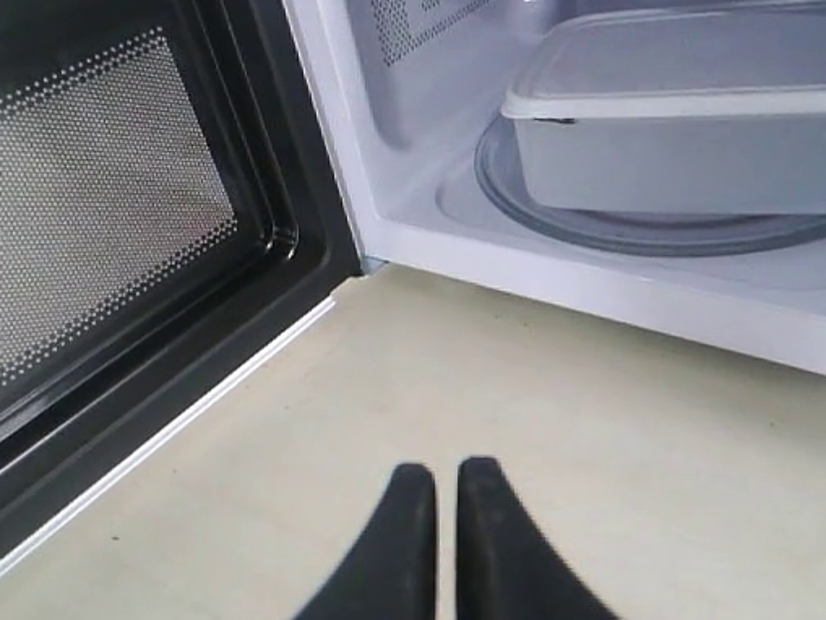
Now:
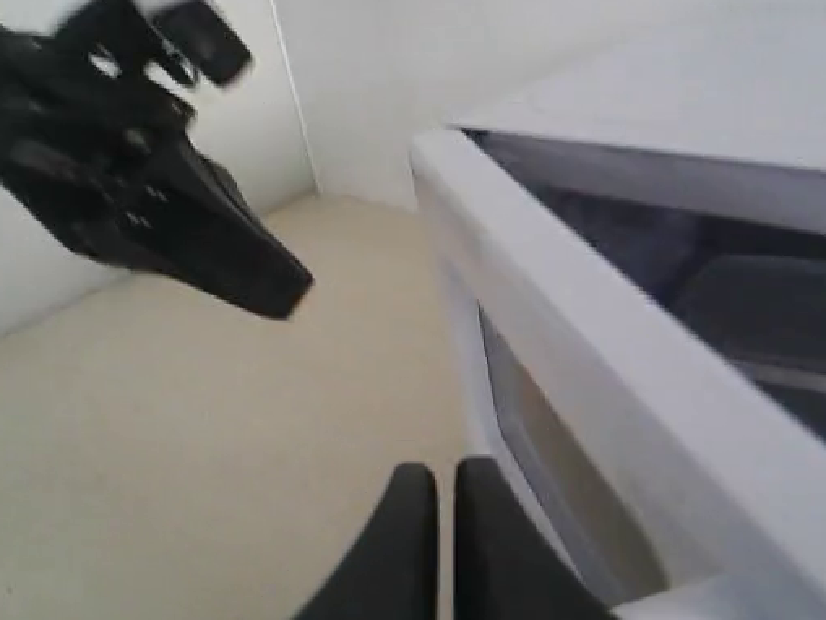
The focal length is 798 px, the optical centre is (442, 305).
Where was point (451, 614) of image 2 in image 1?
on the gripper
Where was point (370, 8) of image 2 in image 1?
out of view
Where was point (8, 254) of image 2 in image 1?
out of view
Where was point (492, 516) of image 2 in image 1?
on the gripper
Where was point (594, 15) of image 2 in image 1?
out of view
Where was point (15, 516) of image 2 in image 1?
out of view
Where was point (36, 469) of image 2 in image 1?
out of view
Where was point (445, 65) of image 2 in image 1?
out of view
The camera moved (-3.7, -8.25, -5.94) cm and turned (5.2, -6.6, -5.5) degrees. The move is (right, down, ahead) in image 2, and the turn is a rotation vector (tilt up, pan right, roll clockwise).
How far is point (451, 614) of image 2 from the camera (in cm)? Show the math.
Match in image 1: it moves with the camera, so can't triangulate
Depth ≈ 9.8 cm
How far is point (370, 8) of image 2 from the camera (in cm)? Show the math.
Match in image 1: out of view, so can't triangulate
Depth ≈ 90.3 cm
